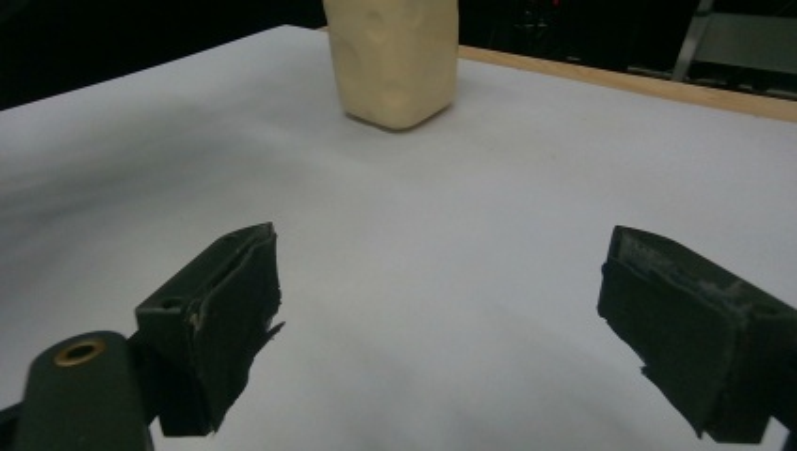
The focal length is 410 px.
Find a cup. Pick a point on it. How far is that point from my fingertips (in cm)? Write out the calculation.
Where the fingertips would meet: pixel (430, 248), depth: about 11.2 cm
Cup: pixel (395, 57), depth: about 28.6 cm
Ahead = object depth - fingertip depth = 28.6 - 11.2 = 17.4 cm
Right of the fingertips: about -1.0 cm
Down from the fingertips: about -12.4 cm
Total distance = sqrt(ahead^2 + right^2 + down^2) = sqrt(17.4^2 + (-1.0)^2 + (-12.4)^2) = 21.4 cm
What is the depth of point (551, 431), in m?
0.15
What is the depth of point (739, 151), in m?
0.28
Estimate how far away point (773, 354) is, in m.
0.06
